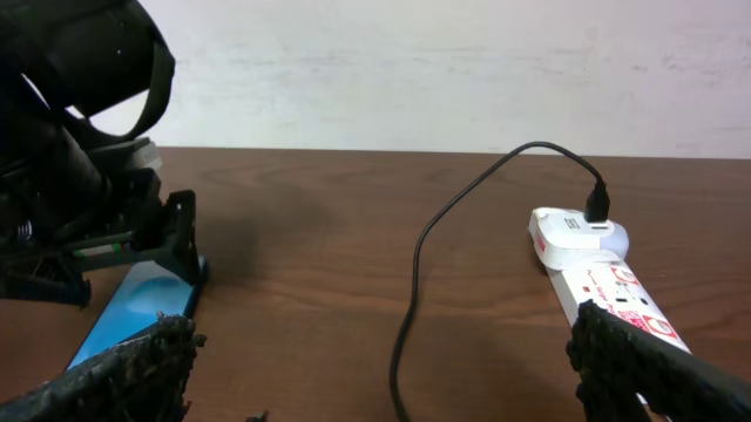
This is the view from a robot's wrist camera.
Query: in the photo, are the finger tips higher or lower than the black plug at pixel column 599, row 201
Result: lower
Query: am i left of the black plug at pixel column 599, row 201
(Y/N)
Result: Y
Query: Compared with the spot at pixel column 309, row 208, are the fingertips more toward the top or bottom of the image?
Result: bottom
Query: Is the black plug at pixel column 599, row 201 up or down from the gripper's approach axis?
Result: down
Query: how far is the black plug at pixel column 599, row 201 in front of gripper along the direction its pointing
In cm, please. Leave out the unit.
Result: 22.8
